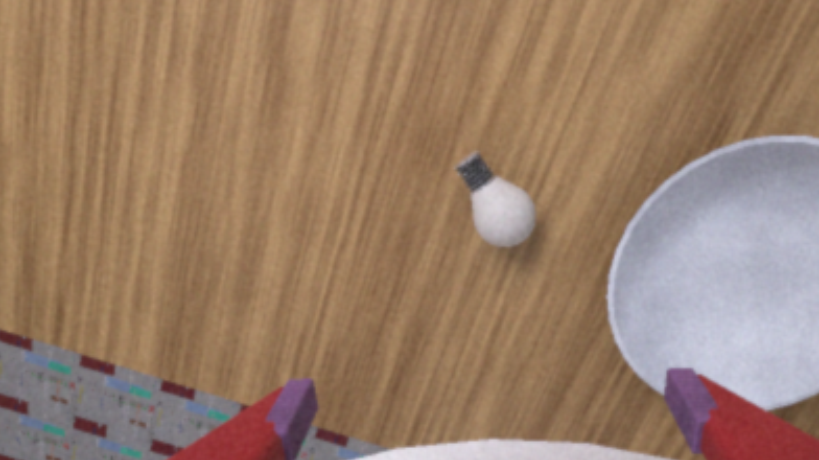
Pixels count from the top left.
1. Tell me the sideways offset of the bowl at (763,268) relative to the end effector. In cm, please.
right: 16.7 cm
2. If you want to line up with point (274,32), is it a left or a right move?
left
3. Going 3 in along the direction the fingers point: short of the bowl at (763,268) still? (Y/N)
Y
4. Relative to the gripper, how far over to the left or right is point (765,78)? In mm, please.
right: 150 mm
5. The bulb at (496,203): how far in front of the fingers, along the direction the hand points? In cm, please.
18.4 cm
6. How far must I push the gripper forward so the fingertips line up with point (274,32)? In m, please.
0.220 m
